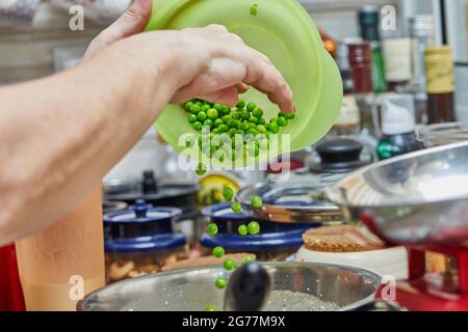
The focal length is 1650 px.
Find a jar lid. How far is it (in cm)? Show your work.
Position in the image: (255, 241)
Edge pixels: (201, 243), (302, 240)
Apparent size = √((302 - 201)² + (243 - 240)²) = 101 px
Actual size ≈ 10.0 cm
Depth = focal length × actual size / apparent size = 1650 × 10.0 / 101 = 163.4 cm
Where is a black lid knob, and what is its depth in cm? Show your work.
Position in the image: (339, 156)
Edge pixels: (311, 167), (362, 149)
Apparent size = √((362 - 311)² + (167 - 149)²) = 54 px
Actual size ≈ 5.5 cm
Depth = focal length × actual size / apparent size = 1650 × 5.5 / 54 = 168.1 cm
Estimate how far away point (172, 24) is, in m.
1.416
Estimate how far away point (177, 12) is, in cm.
141.4
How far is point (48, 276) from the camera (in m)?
1.535
